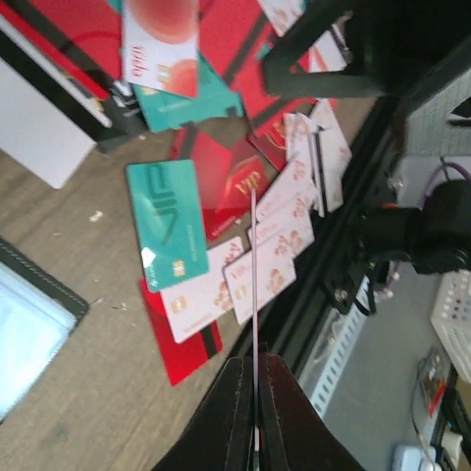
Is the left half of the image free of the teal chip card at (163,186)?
no
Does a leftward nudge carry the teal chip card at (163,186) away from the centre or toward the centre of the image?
away from the centre
